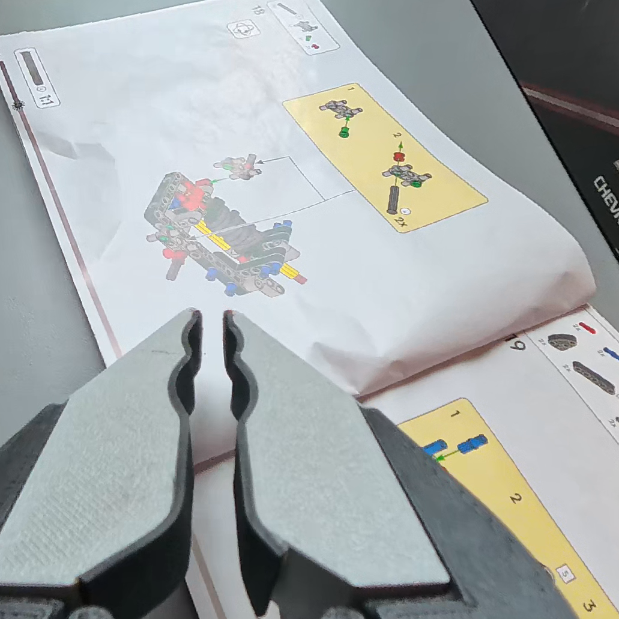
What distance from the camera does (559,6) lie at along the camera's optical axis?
0.29 meters

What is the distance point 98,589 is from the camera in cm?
5.6

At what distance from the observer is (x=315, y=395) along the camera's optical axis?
0.10 meters

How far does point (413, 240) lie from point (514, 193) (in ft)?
0.18

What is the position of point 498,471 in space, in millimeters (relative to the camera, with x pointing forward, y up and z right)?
(177, -57, 62)

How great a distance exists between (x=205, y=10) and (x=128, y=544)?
12.76 inches

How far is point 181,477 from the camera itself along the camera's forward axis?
0.07 metres

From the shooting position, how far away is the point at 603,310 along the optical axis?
9.04 inches

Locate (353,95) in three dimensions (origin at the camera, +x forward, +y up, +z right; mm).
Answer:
(280, 111, 19)

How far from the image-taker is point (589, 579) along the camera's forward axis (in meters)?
0.16

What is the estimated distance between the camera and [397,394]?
18.6 centimetres

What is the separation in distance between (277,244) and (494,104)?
0.16 metres

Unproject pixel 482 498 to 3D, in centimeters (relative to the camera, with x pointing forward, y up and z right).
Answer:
(17.0, -6.4, 5.5)

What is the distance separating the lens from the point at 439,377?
0.634 feet

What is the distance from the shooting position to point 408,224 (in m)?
0.23
